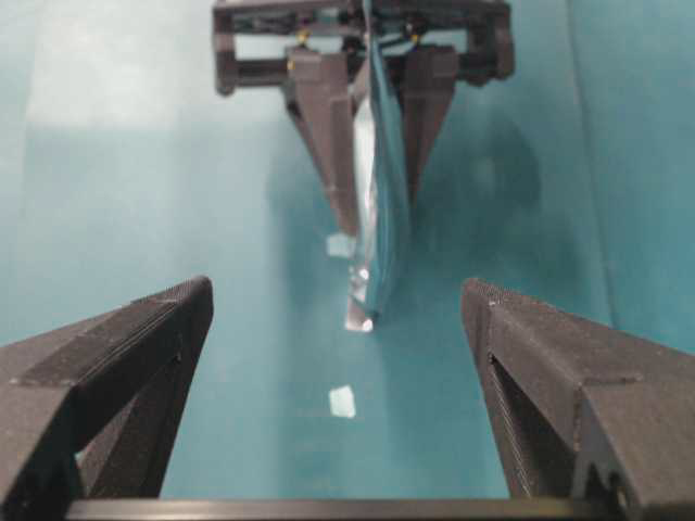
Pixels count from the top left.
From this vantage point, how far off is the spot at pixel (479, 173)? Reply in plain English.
Roughly 414mm from the viewpoint.
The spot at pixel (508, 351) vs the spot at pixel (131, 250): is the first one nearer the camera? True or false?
true
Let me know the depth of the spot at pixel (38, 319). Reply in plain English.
About 384mm.
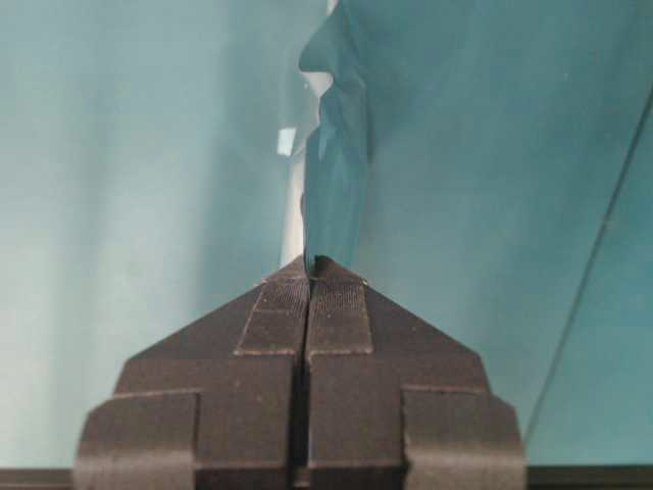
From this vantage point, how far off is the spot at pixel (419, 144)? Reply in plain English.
Roughly 290mm from the viewpoint.
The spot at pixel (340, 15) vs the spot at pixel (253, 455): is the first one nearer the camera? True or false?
false
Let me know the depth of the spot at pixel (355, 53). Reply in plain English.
About 269mm.
